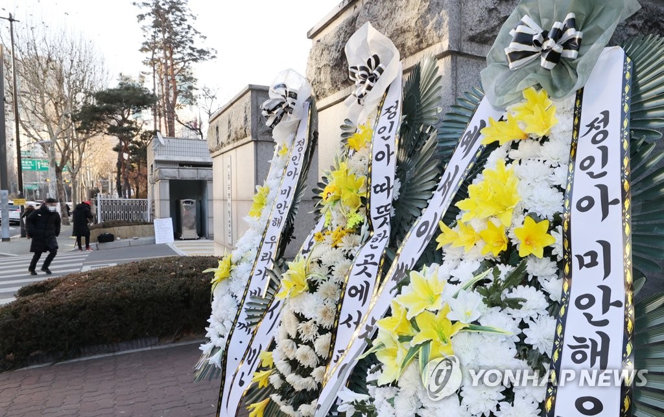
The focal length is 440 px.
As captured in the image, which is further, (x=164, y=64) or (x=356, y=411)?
(x=164, y=64)

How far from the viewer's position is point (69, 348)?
4527 mm

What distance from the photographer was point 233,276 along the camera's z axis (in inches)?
129

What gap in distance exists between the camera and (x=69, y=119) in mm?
23578

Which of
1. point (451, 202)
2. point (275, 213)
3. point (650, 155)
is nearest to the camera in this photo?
point (650, 155)

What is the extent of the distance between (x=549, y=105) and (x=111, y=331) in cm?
467

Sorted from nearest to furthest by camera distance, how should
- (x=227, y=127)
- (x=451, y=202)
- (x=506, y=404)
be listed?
(x=506, y=404), (x=451, y=202), (x=227, y=127)

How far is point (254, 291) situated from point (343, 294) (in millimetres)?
1140

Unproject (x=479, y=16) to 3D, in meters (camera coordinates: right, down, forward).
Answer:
(0.78, -1.02, 2.32)

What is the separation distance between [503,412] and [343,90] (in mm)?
2482

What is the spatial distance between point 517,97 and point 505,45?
25 centimetres

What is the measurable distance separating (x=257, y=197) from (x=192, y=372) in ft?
5.97

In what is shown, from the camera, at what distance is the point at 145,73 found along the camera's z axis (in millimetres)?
28562

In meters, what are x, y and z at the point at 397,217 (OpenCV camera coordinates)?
(0.32, 0.04, 2.12)

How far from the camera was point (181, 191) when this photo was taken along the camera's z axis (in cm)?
1908

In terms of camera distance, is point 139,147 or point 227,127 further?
point 139,147

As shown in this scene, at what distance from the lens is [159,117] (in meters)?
30.1

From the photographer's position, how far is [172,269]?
5676 millimetres

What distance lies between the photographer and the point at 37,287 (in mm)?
5535

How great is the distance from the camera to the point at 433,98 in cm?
220

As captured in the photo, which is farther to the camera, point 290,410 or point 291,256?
point 291,256

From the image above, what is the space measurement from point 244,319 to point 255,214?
1.00 m

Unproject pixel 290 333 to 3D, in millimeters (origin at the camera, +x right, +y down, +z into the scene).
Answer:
(-200, 600, 2096)
